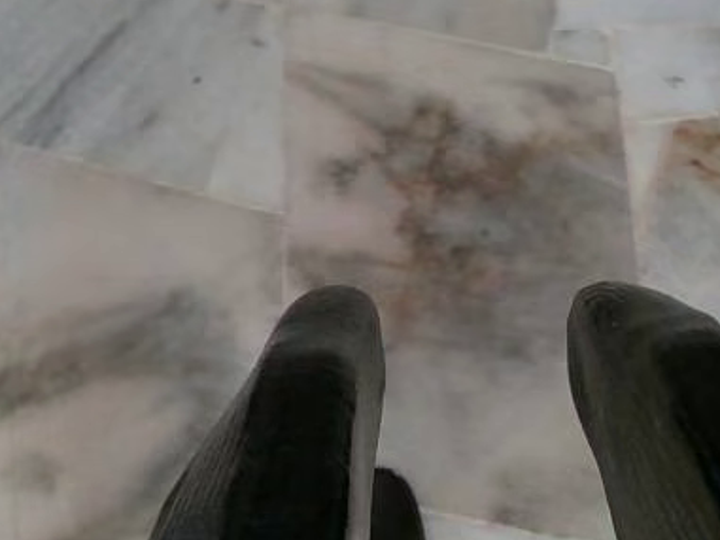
> What distance is the surface at [246, 157] from the camera at?
75.0cm.
> So how far away from us is the surface at [299, 259] in this picture?
72.1cm.
> Less than 100cm between the lens and the surface at [533, 250]? Return a boolean.
True
> Calculate the distance from the surface at [254, 91] to the surface at [299, 259].
18.1cm.
> Checking: how far is the surface at [246, 157] from the surface at [533, 250]?
29.1cm.
> Camera distance of the surface at [254, 91]?
76.5cm.
> What's the difference between how far the surface at [186, 99] is and how far the surface at [480, 478] is from the camera?
11.3cm.
> Camera distance of the surface at [475, 433]?
66.9cm.
